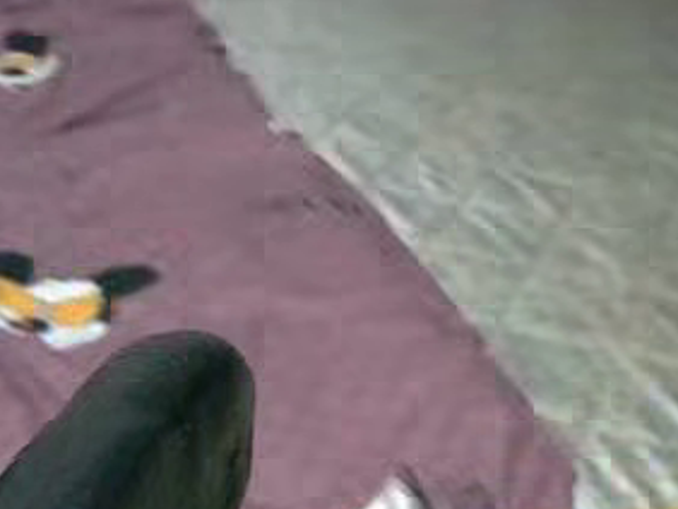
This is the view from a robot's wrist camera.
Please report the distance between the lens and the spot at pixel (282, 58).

125 centimetres

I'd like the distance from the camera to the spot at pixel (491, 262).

83 centimetres

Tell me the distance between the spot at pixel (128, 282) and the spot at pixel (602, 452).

37 centimetres

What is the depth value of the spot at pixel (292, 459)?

58 centimetres

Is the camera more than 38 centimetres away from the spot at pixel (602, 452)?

Yes

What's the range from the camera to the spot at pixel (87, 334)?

69 centimetres

